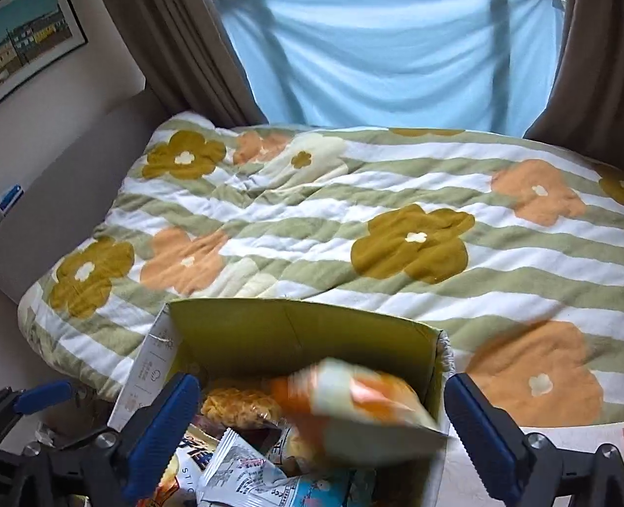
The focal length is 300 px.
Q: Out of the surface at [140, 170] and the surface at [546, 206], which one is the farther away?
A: The surface at [140, 170].
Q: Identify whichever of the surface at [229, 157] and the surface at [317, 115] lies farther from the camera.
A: The surface at [317, 115].
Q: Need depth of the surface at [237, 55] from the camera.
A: 105.2cm.
